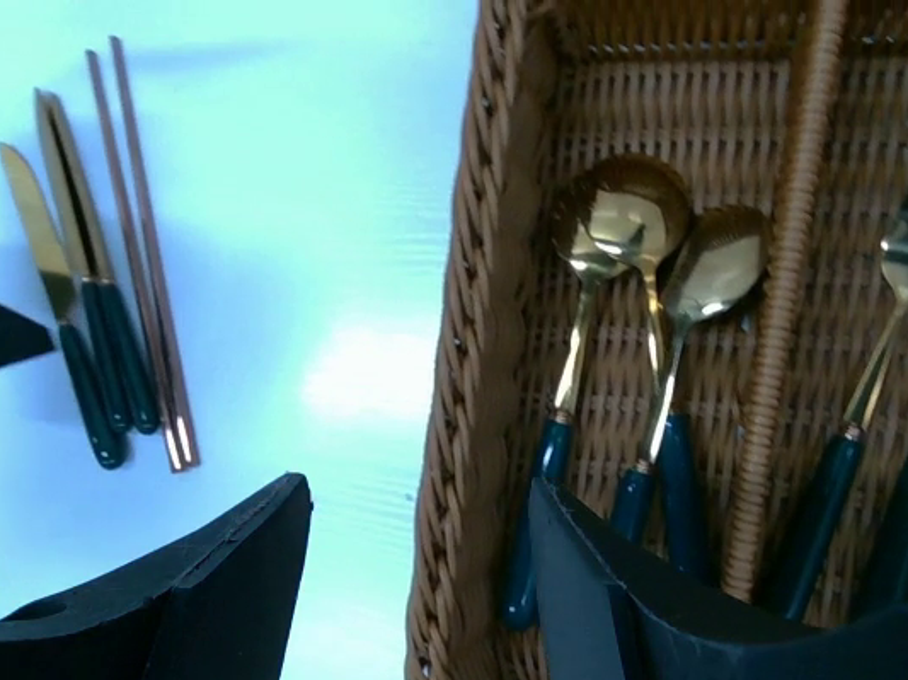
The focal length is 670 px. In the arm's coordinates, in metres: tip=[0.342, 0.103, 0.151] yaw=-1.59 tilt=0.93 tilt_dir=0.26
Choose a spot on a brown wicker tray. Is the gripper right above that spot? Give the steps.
Brown wicker tray: pixel (793, 109)
Where the gripper would land: (535, 457)
Gap right in the picture ≈ 0.088 m
Gap up in the picture ≈ 0.110 m
Picture right, in the arm's axes = (cos(yaw), sin(yaw)) = (cos(-1.59), sin(-1.59)) = (-0.019, -1.000)
Picture up, in the arm's axes = (-sin(yaw), cos(yaw)) = (1.000, -0.019)
Move = gap right × picture right + gap up × picture up = 0.088 × (-0.019, -1.000) + 0.110 × (1.000, -0.019) = (0.108, -0.090) m
New position = tip + move = (0.342, 0.103) + (0.108, -0.090) = (0.450, 0.013) m
Distance to move = √(0.108² + (-0.090)²) = 0.141 m
Lined up (within 0.02 m)? 0.141 ≥ 0.02, so no
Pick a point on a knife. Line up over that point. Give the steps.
Knife: pixel (40, 229)
Where the gripper would land: (535, 457)
Gap right in the picture ≈ -0.275 m
Gap up in the picture ≈ 0.116 m
Picture right, in the arm's axes = (cos(yaw), sin(yaw)) = (cos(-1.59), sin(-1.59)) = (-0.019, -1.000)
Picture up, in the arm's axes = (-sin(yaw), cos(yaw)) = (1.000, -0.019)
Move = gap right × picture right + gap up × picture up = -0.275 × (-0.019, -1.000) + 0.116 × (1.000, -0.019) = (0.121, 0.273) m
New position = tip + move = (0.342, 0.103) + (0.121, 0.273) = (0.463, 0.376) m
Distance to move = √(0.121² + 0.273²) = 0.299 m
Already lined up (within 0.02 m)? 0.299 ≥ 0.02, so no
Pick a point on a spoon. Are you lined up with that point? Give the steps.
Spoon: pixel (724, 256)
Where the gripper would land: (535, 457)
Gap right in the picture ≈ 0.070 m
Gap up in the picture ≈ 0.073 m
Picture right, in the arm's axes = (cos(yaw), sin(yaw)) = (cos(-1.59), sin(-1.59)) = (-0.019, -1.000)
Picture up, in the arm's axes = (-sin(yaw), cos(yaw)) = (1.000, -0.019)
Move = gap right × picture right + gap up × picture up = 0.070 × (-0.019, -1.000) + 0.073 × (1.000, -0.019) = (0.072, -0.071) m
New position = tip + move = (0.342, 0.103) + (0.072, -0.071) = (0.414, 0.032) m
Distance to move = √(0.072² + (-0.071)²) = 0.101 m
Lined up (within 0.02 m)? 0.101 ≥ 0.02, so no
